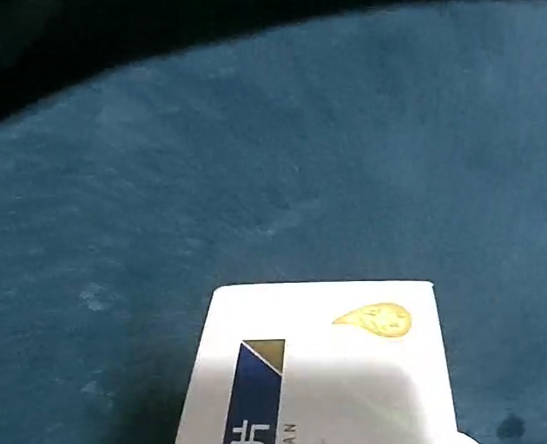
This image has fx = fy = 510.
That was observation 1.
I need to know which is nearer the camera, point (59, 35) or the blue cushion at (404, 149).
The closer one is the blue cushion at (404, 149).
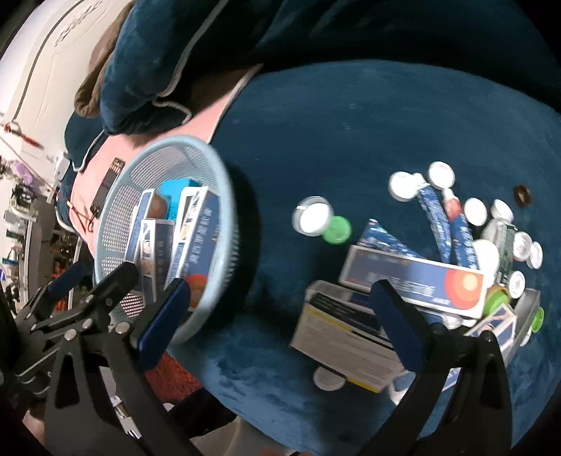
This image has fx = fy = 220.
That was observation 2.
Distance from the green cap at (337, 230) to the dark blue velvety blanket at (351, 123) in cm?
Straight line: 14.8 centimeters.
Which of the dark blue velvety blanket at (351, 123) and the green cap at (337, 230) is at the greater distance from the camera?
It's the dark blue velvety blanket.
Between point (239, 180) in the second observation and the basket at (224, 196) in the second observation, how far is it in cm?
My estimate is 10.0 centimeters.
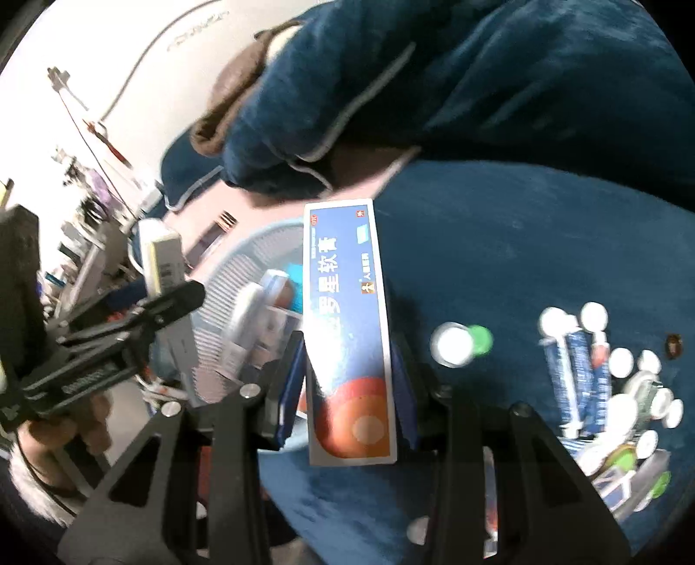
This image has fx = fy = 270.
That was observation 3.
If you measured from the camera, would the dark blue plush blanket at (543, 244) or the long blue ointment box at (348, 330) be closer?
the long blue ointment box
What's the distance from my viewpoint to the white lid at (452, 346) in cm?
Around 23.5 centimeters.
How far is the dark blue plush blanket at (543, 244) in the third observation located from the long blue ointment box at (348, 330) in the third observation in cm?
27.4 centimeters or so.
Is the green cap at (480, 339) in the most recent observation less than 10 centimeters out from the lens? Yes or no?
no
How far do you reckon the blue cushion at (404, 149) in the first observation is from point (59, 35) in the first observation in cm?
About 18.5 centimeters.
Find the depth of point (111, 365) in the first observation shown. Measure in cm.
I'd say 15.8 centimeters.
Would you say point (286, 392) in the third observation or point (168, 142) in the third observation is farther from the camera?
point (168, 142) in the third observation
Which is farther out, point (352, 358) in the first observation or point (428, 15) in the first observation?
I think point (428, 15) in the first observation.
